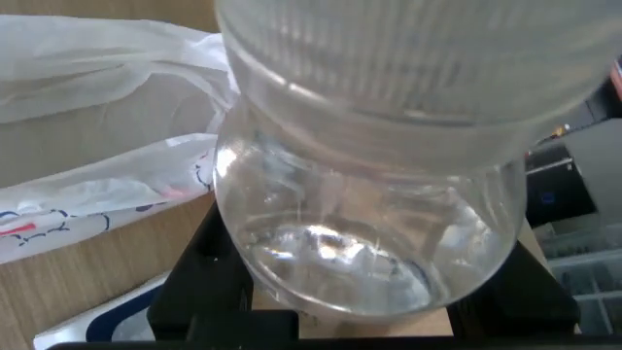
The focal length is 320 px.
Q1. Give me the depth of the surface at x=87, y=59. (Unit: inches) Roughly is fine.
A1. 12 in

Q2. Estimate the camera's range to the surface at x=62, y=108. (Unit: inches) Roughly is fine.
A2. 11 in

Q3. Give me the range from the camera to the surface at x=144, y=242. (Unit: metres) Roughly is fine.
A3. 0.31 m

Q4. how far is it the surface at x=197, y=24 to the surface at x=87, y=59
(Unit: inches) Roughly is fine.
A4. 8 in

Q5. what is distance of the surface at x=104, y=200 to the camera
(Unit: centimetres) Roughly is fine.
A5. 23 cm

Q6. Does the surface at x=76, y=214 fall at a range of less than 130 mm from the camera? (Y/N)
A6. N

